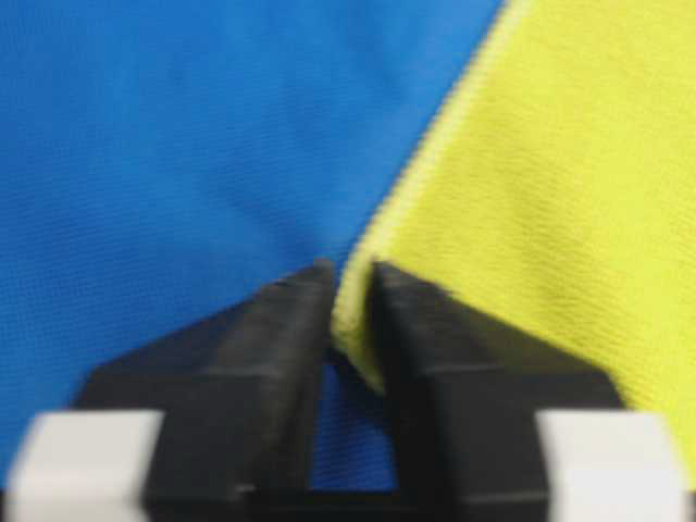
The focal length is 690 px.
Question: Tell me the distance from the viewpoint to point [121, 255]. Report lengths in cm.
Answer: 16.8

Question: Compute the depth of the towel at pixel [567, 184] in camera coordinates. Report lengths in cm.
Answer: 17.9

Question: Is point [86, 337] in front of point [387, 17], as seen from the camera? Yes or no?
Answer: Yes

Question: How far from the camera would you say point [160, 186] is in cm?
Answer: 17.4

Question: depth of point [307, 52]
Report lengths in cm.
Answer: 18.6

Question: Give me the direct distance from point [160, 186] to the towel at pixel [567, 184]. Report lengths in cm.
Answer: 10.4

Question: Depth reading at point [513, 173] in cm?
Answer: 18.3

